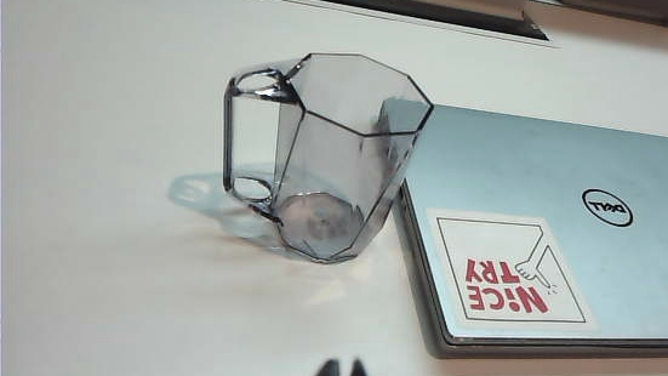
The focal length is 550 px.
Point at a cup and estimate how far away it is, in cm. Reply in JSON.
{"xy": [334, 160], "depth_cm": 27.3}
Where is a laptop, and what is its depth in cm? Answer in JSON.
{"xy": [606, 233], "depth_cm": 39.1}
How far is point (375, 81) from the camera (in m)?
0.317
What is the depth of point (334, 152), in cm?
26.9
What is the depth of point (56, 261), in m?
0.277
